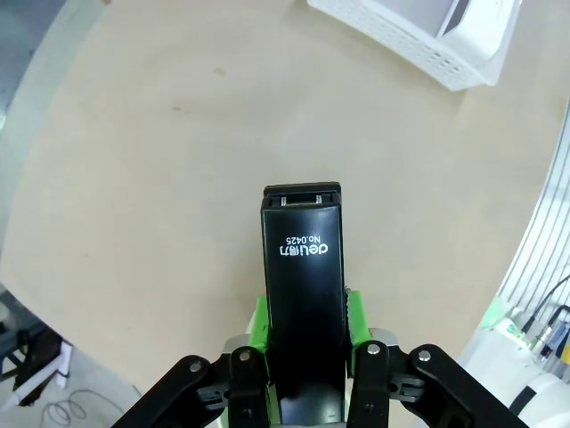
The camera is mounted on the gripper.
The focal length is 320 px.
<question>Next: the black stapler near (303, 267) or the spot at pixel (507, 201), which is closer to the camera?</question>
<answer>black stapler near (303, 267)</answer>
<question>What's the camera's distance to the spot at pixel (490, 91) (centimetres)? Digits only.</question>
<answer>31.5</answer>
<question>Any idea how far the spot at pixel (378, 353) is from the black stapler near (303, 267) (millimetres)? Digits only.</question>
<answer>40</answer>
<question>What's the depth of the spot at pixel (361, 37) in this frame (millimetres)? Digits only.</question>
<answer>307</answer>
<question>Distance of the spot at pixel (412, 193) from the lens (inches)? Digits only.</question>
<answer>12.8</answer>
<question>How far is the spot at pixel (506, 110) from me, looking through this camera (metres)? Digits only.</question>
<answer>0.316</answer>
